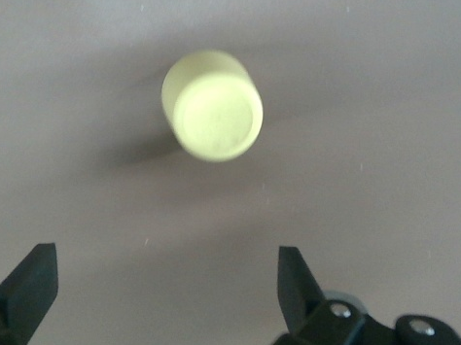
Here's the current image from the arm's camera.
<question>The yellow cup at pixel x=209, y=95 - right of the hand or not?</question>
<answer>yes</answer>
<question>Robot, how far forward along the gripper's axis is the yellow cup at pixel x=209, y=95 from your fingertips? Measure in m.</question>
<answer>0.069 m</answer>
